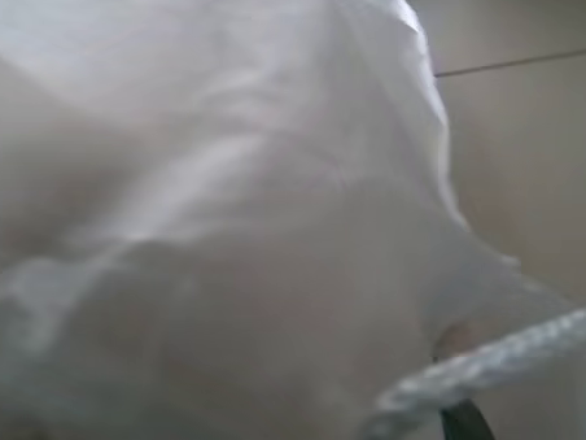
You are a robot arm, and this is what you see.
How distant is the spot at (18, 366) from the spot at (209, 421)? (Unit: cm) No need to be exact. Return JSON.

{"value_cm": 2}

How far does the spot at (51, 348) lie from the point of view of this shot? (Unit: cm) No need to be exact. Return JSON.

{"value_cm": 4}

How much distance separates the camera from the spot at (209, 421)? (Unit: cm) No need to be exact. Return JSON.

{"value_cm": 5}

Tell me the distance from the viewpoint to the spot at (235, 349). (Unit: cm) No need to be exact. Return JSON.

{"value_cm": 5}

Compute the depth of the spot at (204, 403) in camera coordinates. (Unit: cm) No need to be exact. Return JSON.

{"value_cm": 5}

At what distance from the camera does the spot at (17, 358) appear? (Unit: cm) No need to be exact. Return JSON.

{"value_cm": 4}

